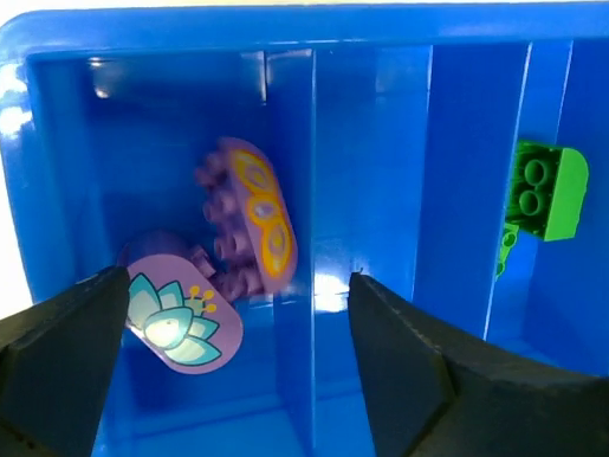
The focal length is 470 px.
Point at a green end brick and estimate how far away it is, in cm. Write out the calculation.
Location: (550, 178)
Opposite edges: (540, 238), (555, 147)
Span in pixels = √((555 - 540)² + (238 - 147)²) = 92 px
Real span ≈ 4.5 cm
Depth = focal length · real span / span in pixels = 470 · 4.5 / 92 = 23.0 cm
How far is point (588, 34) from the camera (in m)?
0.144
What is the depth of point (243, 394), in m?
0.253
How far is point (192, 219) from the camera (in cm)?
21.5
